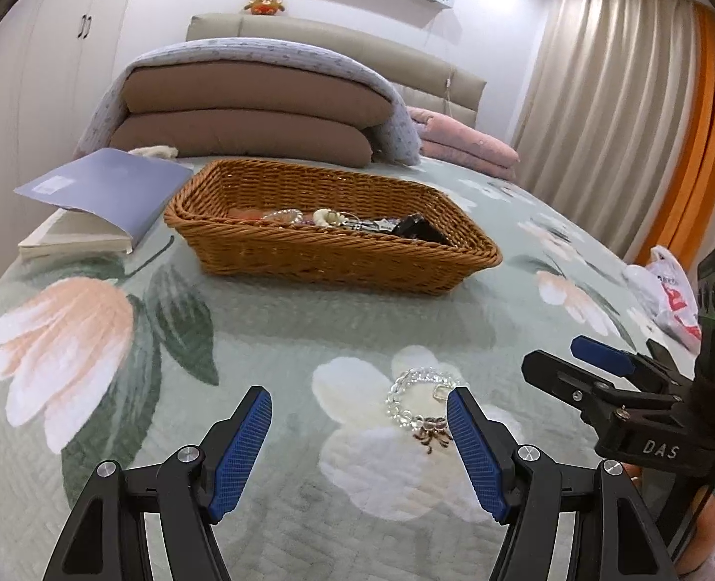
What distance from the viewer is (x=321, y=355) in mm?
202

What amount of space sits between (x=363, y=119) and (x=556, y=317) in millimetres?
621

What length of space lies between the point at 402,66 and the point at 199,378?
6.500ft

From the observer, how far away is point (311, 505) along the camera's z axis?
0.120 meters

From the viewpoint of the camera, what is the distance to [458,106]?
174.5cm

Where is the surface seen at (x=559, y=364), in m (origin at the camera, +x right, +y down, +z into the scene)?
(0.102, 0.036, 0.130)

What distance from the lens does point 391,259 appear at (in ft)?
0.796

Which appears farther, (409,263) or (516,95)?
(516,95)

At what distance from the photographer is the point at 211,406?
15.0 cm

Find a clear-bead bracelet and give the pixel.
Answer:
[420, 402]

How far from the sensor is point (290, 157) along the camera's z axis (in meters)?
0.651

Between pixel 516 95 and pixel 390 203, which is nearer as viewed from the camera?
pixel 390 203

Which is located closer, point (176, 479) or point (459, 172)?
point (176, 479)

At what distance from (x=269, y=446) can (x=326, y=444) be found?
0.101 ft

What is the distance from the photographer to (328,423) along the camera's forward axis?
161 mm

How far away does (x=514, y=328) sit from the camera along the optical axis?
28.7 cm

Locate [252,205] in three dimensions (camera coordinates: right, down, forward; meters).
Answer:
(-0.126, -0.103, 0.348)

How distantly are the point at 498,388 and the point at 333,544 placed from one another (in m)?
0.167

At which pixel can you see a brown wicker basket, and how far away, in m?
(327, 255), 0.235 m
